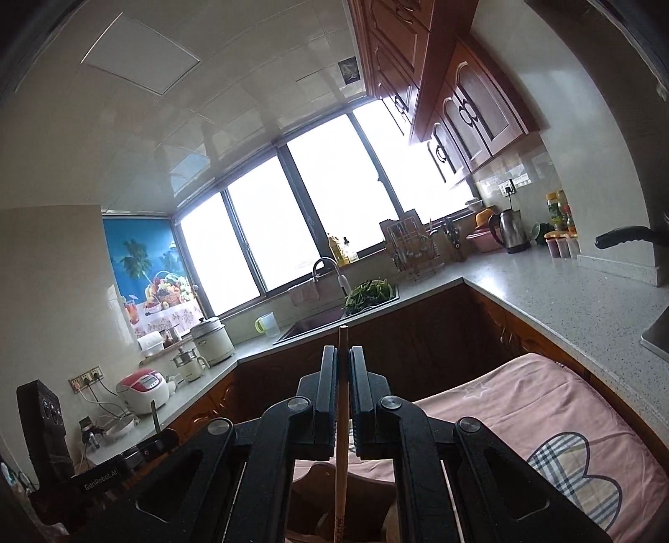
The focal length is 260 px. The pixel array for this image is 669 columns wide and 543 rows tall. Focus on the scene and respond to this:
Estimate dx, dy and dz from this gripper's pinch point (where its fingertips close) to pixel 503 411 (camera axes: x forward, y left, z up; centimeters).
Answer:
(22.9, -29.5, -19.1)

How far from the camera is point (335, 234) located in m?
2.00

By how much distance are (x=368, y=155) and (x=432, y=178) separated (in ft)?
1.75

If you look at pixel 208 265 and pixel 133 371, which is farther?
pixel 208 265

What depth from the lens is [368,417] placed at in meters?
0.07

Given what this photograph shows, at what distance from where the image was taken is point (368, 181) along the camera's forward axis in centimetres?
189.7

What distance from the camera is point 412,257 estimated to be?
1.55 metres

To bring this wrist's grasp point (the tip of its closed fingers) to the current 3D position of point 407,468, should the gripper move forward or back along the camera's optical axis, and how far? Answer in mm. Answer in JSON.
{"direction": "back", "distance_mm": 78}

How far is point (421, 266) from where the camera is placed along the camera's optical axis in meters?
1.56

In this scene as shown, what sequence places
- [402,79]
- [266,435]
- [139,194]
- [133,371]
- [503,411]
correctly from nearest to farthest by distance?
[266,435], [503,411], [402,79], [133,371], [139,194]

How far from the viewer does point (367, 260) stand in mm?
1791

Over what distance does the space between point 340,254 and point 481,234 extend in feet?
3.19

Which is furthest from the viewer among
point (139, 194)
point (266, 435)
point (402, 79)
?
point (139, 194)

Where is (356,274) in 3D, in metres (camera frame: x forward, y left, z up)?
(1.808, -0.112, 0.087)

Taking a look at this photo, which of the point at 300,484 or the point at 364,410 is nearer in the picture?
the point at 364,410

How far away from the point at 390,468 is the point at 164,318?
209.3 centimetres

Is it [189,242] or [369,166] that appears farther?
[189,242]

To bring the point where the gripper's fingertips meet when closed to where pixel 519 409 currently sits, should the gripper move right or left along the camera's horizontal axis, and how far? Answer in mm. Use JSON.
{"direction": "right", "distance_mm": 316}

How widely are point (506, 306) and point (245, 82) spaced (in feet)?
5.42

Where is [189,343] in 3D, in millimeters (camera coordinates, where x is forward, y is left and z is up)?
(1542, 1049, -399)

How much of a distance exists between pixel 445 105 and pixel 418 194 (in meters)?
0.91

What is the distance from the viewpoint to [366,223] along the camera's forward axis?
1.94 metres

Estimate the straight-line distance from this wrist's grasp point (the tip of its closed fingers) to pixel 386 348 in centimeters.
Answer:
123.2

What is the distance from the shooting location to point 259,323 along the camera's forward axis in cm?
176.2

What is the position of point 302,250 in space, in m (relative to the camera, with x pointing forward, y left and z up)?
(2.089, 0.308, 0.298)

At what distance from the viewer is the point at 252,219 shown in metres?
2.13

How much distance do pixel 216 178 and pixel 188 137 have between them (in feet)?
2.62
